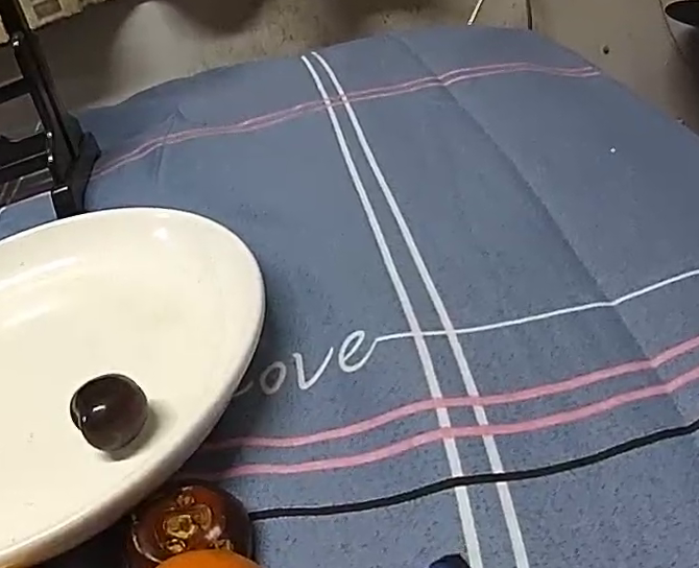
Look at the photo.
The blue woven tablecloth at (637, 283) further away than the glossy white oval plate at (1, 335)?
nope
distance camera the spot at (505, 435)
20.9 centimeters
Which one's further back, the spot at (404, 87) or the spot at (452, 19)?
the spot at (452, 19)
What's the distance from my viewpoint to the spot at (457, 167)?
36.9 centimeters
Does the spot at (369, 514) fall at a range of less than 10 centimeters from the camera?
nope
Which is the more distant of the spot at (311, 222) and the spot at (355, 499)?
the spot at (311, 222)
